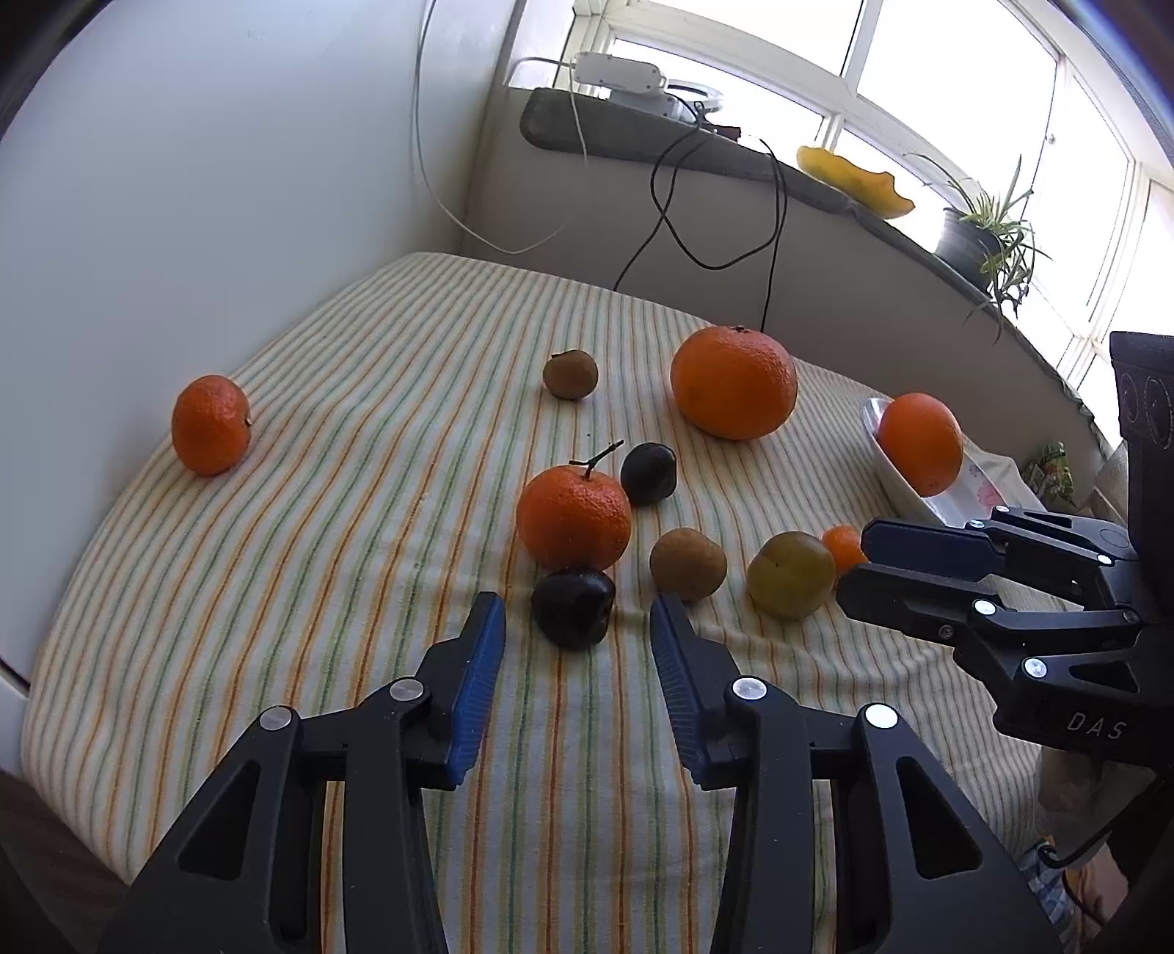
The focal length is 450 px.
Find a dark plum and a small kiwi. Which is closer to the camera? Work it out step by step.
Dark plum: at (573, 607), depth ≈ 12.3 cm
Small kiwi: at (571, 375), depth ≈ 21.6 cm
Compare the depths: 12.3 < 21.6
Answer: dark plum
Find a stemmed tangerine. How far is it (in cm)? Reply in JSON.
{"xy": [574, 518], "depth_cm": 13.3}
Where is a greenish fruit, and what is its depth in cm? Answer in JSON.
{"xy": [791, 574], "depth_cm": 14.6}
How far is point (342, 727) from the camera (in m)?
0.067
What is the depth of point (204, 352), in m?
0.158
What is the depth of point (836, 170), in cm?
41.7
